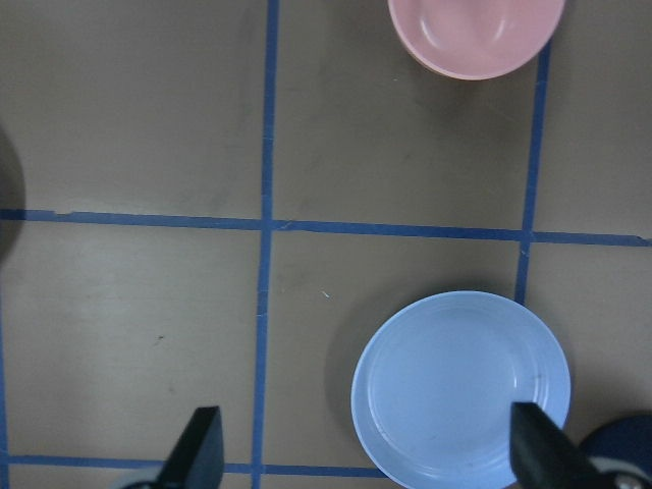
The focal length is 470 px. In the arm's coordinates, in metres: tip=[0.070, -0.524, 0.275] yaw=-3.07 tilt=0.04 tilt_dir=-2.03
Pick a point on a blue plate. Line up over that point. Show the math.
Blue plate: at (460, 386)
Spot straight below the gripper: (337, 288)
Gap right in the image ≈ 0.115 m
Gap up in the image ≈ -0.098 m
Image right, in the arm's axes = (cos(yaw), sin(yaw)) = (cos(-3.07), sin(-3.07)) = (-0.997, -0.072)
Image up, in the arm's axes = (-sin(yaw), cos(yaw)) = (0.072, -0.997)
Move = gap right · image right + gap up · image up = 0.115 · (-0.997, -0.072) + (-0.098) · (0.072, -0.997) = (-0.122, 0.089) m
Target = tip + move = (0.070, -0.524) + (-0.122, 0.089) = (-0.052, -0.435) m
Length of the move = √((-0.122)² + 0.089²) = 0.151 m
Lined up to begin with (within 0.02 m)? 0.151 ≥ 0.02, so no
